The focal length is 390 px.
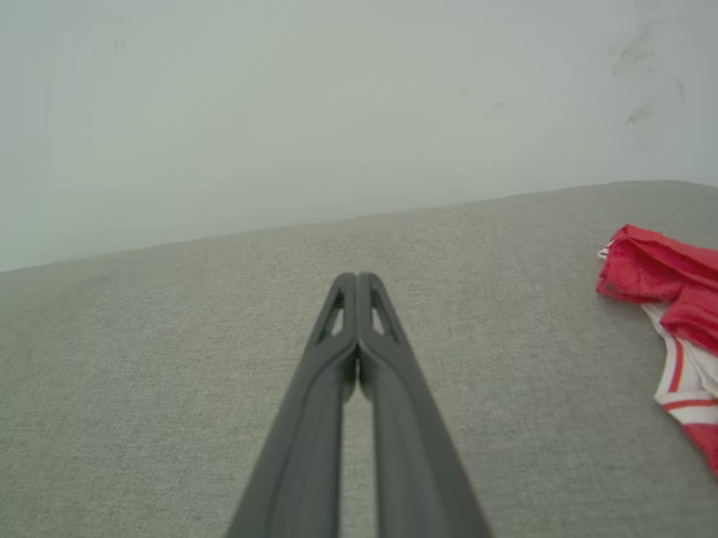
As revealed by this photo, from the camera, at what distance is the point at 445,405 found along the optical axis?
0.718 feet

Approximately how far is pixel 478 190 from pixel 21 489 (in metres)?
0.629

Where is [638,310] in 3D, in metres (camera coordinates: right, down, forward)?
(0.183, 0.027, 0.255)

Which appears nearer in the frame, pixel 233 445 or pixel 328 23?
pixel 233 445

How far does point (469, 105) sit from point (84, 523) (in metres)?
0.614

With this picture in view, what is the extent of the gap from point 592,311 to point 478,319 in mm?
74

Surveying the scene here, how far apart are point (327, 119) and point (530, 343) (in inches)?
18.63

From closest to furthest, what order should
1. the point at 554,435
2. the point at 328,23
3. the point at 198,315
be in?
the point at 554,435 → the point at 198,315 → the point at 328,23

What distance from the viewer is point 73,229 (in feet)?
2.429

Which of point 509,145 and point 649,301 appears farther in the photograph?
point 509,145

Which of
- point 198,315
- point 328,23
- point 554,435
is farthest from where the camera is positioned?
point 328,23

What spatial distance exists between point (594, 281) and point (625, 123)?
43.0cm

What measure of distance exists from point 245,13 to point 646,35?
21.71 inches

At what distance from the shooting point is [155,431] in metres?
0.235

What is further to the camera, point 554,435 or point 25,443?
point 25,443

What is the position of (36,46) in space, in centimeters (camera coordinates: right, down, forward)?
(-49.7, -34.4, 56.6)

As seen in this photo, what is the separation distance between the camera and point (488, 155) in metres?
0.608

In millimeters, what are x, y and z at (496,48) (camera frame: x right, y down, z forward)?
(191, -307, 534)

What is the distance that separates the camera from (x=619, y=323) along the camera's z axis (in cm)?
24.8

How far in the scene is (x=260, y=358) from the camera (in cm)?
27.2

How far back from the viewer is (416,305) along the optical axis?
291mm

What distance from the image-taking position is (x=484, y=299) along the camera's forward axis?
0.286 meters

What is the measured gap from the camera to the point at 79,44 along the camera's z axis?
1.846ft
